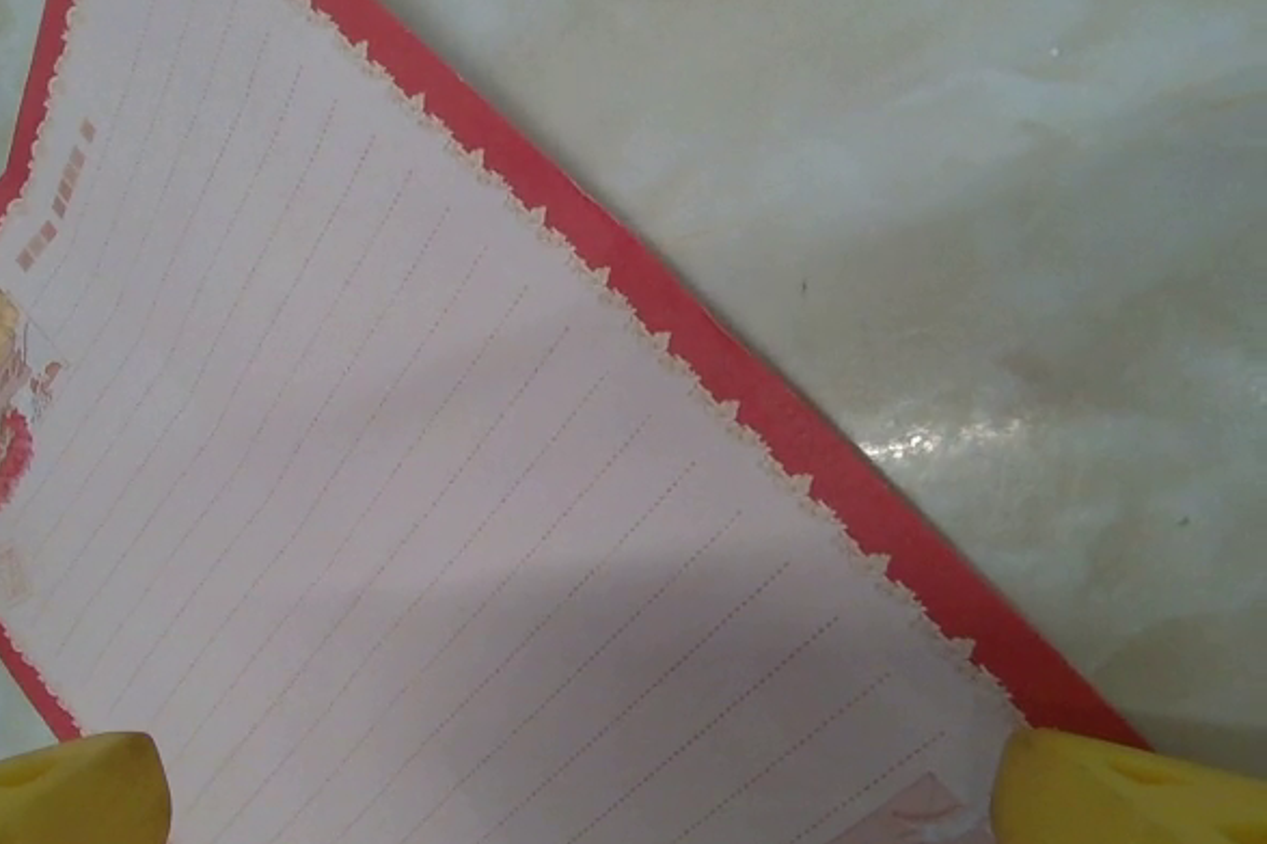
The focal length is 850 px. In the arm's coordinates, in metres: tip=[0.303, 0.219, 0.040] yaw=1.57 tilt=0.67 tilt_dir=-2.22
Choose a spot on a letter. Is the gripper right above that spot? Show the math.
Letter: pixel (424, 510)
Spot straight below the gripper: (695, 694)
Error right in the picture ≈ -0.048 m
Error up in the picture ≈ 0.023 m
Picture right, in the arm's axes = (cos(yaw), sin(yaw)) = (cos(1.57), sin(1.57)) = (0.001, 1.000)
Picture up, in the arm's axes = (-sin(yaw), cos(yaw)) = (-1.000, 0.001)
Move = error right × picture right + error up × picture up = -0.048 × (0.001, 1.000) + 0.023 × (-1.000, 0.001) = (-0.023, -0.048) m
Goal = tip + move = (0.303, 0.219) + (-0.023, -0.048) = (0.280, 0.171) m
Length of the move = √((-0.023)² + (-0.048)²) = 0.053 m
Lined up (within 0.02 m)? 0.053 ≥ 0.02, so no
